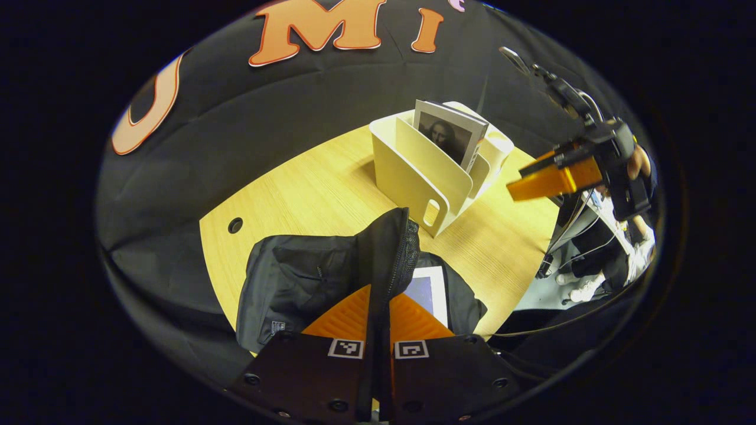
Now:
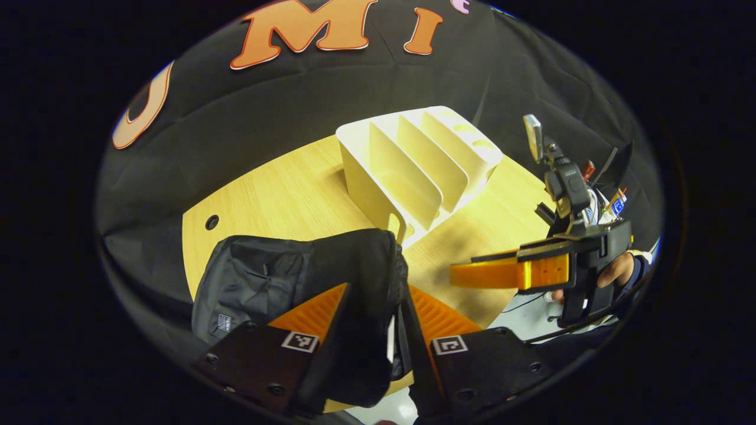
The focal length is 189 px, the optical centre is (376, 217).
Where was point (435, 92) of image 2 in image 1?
[440, 89]
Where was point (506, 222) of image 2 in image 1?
[522, 206]
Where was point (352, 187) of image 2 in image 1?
[380, 179]
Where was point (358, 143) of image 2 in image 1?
[387, 134]
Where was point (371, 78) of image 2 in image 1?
[384, 76]
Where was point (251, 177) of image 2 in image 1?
[272, 177]
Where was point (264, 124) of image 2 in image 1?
[284, 123]
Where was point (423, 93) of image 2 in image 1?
[430, 89]
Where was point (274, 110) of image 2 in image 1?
[293, 108]
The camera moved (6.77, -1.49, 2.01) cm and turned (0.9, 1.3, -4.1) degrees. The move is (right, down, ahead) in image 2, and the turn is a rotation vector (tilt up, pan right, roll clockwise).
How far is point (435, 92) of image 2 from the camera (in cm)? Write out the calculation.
In image 1: (440, 89)
Lens distortion: too large to triangulate
Estimated depth ≈ 66.1 cm
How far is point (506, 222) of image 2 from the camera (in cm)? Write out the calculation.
In image 1: (522, 206)
Lens distortion: too large to triangulate
Estimated depth ≈ 44.0 cm
